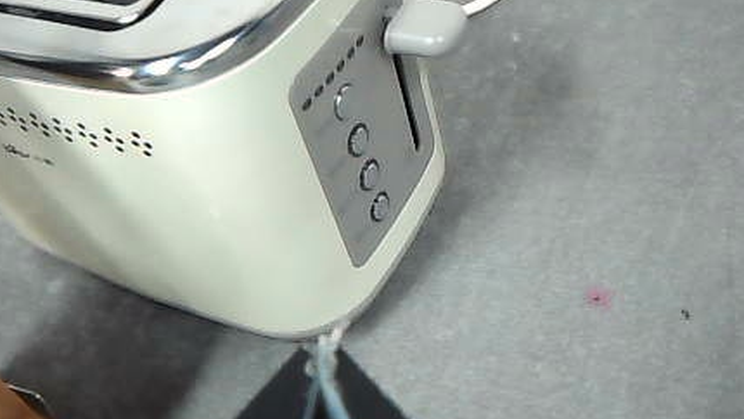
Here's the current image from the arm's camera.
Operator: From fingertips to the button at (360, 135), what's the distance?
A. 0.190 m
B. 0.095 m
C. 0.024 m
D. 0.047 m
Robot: A
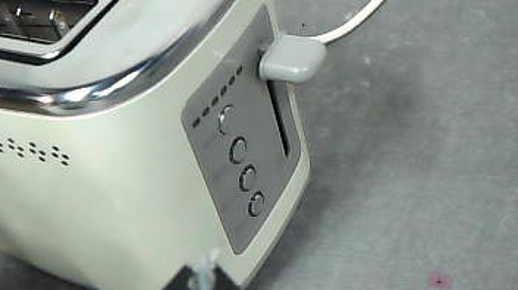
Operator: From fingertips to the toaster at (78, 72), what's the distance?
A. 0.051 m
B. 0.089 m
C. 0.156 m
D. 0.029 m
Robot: C
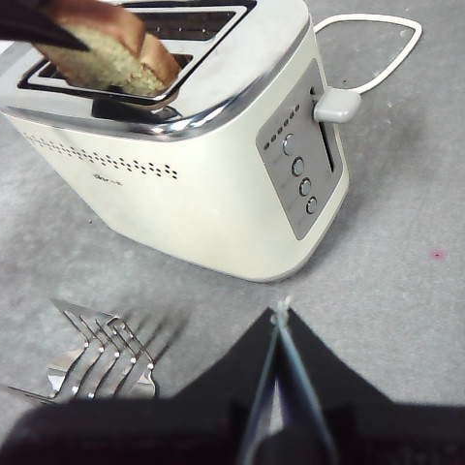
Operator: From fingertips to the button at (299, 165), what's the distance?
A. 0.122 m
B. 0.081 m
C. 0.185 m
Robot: C
